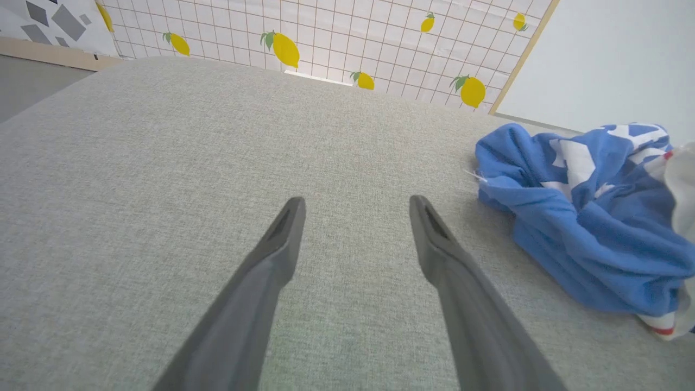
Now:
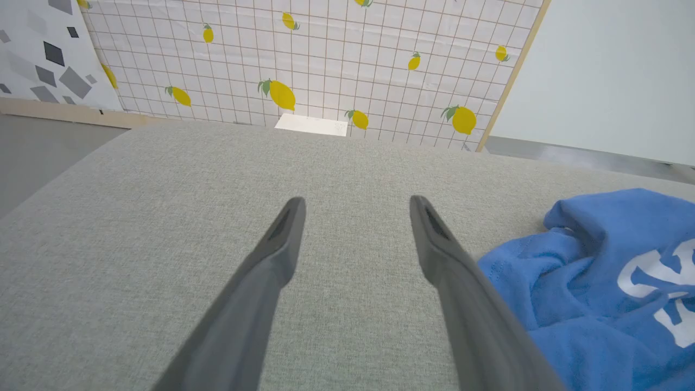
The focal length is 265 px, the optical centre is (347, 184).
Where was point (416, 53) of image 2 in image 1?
[430, 14]
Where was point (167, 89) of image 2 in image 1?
[165, 35]
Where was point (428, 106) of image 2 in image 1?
[437, 74]
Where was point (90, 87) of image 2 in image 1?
[84, 28]
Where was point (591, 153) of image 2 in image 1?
hidden
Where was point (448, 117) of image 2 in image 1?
[457, 87]
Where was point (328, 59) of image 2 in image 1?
[337, 13]
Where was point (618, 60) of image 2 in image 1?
[636, 43]
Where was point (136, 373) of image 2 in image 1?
[119, 280]
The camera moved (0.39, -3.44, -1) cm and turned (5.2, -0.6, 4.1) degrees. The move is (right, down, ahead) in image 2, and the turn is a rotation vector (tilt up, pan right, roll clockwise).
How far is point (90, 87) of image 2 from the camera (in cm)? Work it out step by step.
Same point in image 1: (84, 28)
Lens distortion: too large to triangulate
Depth ≈ 83.9 cm
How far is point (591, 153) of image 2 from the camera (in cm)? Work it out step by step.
Same point in image 1: hidden, so can't triangulate
Depth ≈ 109.5 cm
